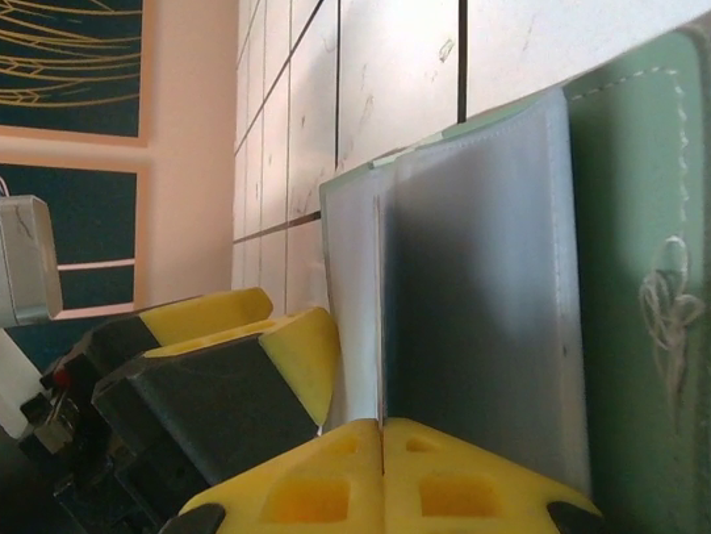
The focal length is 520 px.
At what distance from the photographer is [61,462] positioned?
158 mm

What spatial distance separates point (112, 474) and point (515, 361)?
131 mm

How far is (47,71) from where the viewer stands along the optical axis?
0.601 meters

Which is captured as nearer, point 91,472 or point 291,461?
point 291,461

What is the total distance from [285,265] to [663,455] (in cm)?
26.2

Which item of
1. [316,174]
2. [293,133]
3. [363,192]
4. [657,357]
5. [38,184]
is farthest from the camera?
[38,184]

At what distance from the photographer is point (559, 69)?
0.285 feet

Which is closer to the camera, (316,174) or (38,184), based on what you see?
(316,174)

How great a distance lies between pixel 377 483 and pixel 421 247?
0.061 metres

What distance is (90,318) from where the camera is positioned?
615 millimetres

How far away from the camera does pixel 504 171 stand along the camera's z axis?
89 mm

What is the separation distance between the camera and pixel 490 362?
0.093m

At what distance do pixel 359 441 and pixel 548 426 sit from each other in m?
0.029

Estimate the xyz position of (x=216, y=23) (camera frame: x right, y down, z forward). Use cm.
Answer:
(-17.4, -30.6, 64.7)

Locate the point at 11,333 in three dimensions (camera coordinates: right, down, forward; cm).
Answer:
(-38.6, 7.4, 59.0)

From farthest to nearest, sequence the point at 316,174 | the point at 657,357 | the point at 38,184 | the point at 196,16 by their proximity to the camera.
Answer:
the point at 196,16 > the point at 38,184 > the point at 316,174 > the point at 657,357

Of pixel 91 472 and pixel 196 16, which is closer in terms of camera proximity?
pixel 91 472

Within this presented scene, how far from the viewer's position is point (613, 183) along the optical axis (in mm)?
68

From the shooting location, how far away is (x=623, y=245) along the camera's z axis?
67 mm

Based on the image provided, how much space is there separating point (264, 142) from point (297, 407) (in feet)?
0.906

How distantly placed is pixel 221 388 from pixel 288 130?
0.195m

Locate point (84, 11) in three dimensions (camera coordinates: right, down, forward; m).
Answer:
(-0.319, -0.302, 0.612)

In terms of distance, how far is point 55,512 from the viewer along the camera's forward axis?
171mm
